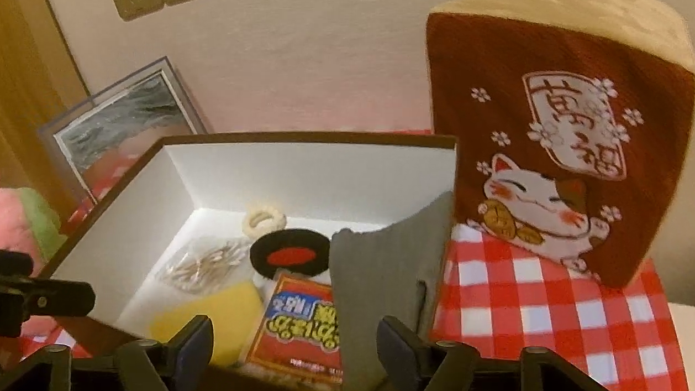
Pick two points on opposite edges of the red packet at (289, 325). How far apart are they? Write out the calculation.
True size ≈ 6.7 cm
Endpoints: (263, 317), (338, 341)
Size in pixels = √((338 − 263)² + (341 − 317)²) = 79 px
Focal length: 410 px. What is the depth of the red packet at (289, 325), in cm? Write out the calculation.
Distance = focal length × true size / size in pixels = 410 × 6.7 / 79 = 34.8 cm
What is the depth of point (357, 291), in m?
0.348
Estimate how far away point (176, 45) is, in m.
0.566
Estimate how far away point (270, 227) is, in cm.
47.1
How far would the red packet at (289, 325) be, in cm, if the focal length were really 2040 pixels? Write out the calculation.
Distance = focal length × true size / size in pixels = 2040 × 6.7 / 79 = 173.0 cm
